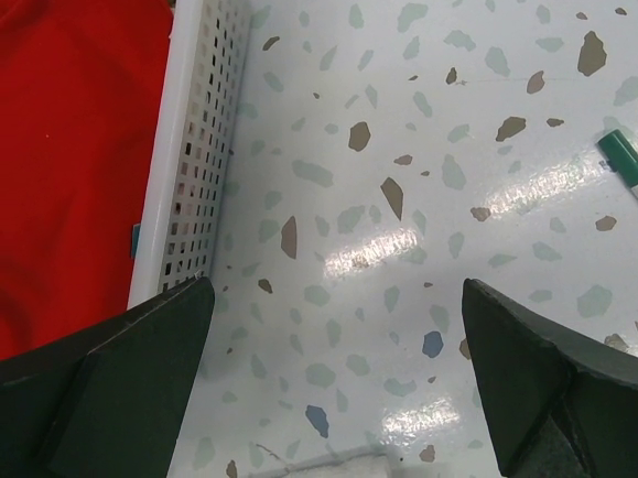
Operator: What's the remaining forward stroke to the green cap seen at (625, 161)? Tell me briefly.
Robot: Roughly 90 mm.
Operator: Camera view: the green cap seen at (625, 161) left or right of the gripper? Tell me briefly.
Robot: The green cap seen at (625, 161)? right.
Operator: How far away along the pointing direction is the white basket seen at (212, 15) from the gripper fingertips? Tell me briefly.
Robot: The white basket seen at (212, 15): 153 mm.
